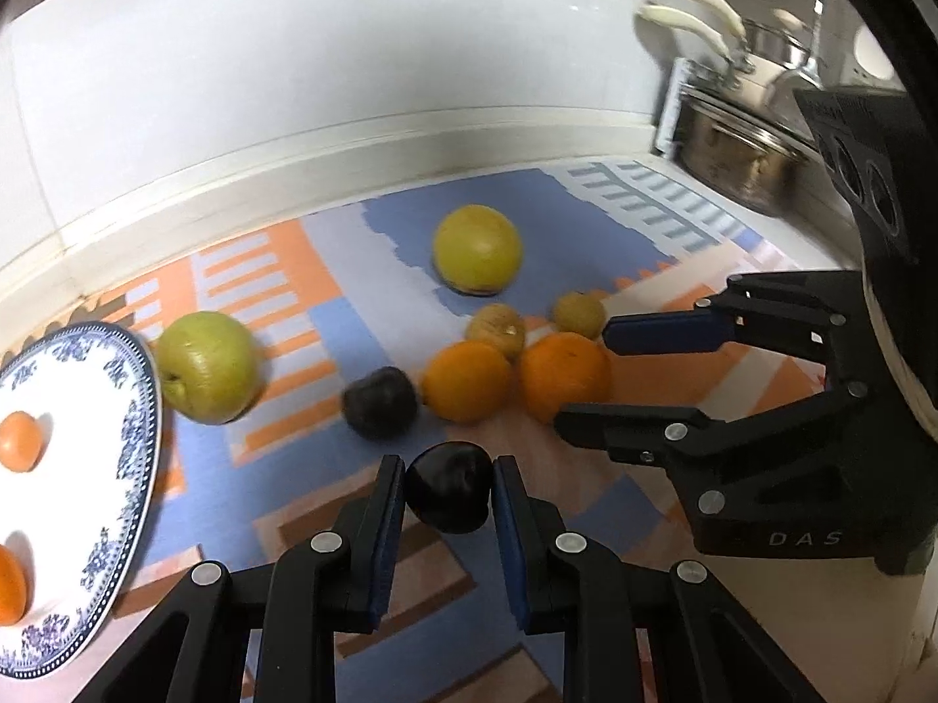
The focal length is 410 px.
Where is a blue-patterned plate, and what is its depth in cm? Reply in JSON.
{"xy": [135, 418], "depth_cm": 14.6}
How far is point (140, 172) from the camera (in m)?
0.21
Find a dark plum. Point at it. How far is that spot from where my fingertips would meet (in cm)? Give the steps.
Where the fingertips would meet: at (446, 470), depth ~ 13.1 cm
Dark plum: at (449, 495), depth ~ 11.1 cm
Forward = object depth - fingertip depth = 11.1 - 13.1 = -2.0 cm
Right of the fingertips ~ 0.1 cm
Down from the fingertips ~ 0.2 cm
Straight-line distance = sqrt(forward**2 + right**2 + down**2) = sqrt((-2.0)**2 + 0.1**2 + 0.2**2) = 2.0 cm
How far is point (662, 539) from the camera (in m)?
0.13
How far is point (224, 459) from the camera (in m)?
0.15
